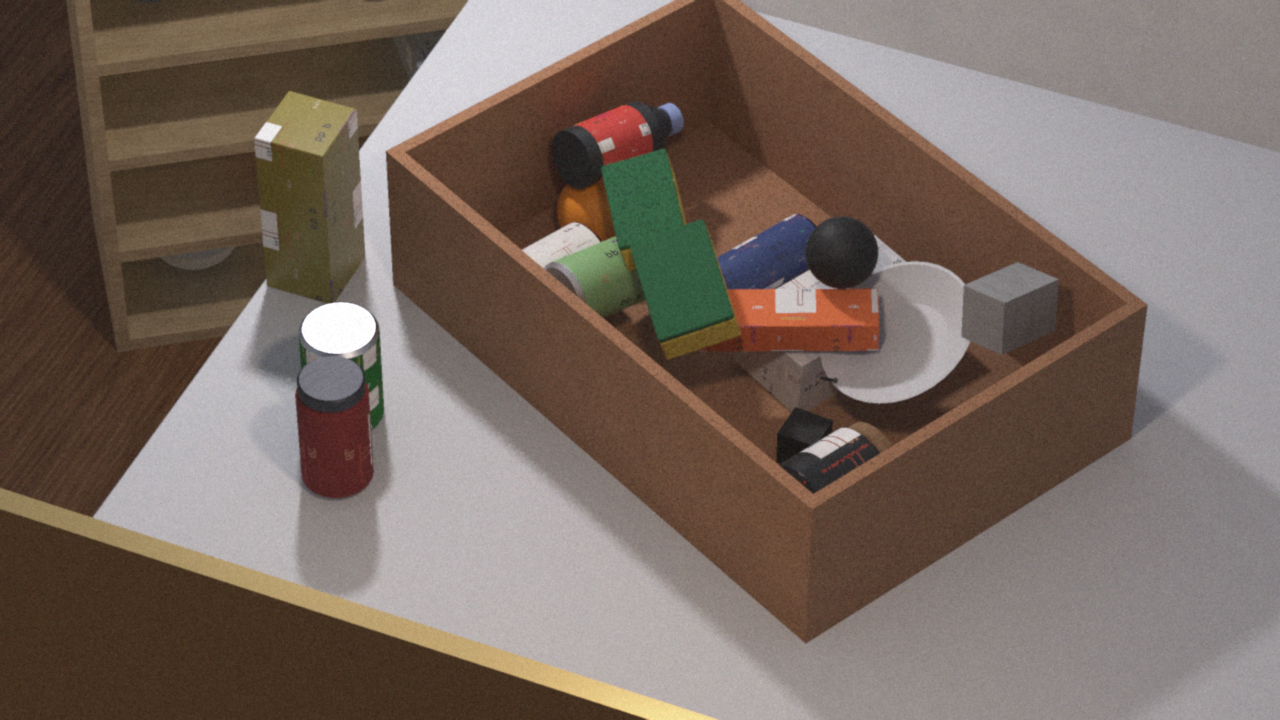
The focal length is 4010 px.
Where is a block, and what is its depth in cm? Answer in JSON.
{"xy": [1009, 308], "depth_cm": 356.5}
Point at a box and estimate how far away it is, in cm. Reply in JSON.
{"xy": [803, 320], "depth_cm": 364.9}
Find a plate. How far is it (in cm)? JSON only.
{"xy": [905, 335], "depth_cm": 367.6}
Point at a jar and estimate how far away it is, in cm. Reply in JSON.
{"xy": [334, 427], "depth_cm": 357.4}
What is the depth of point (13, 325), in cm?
513.5
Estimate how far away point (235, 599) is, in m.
3.09
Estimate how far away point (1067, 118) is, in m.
4.03
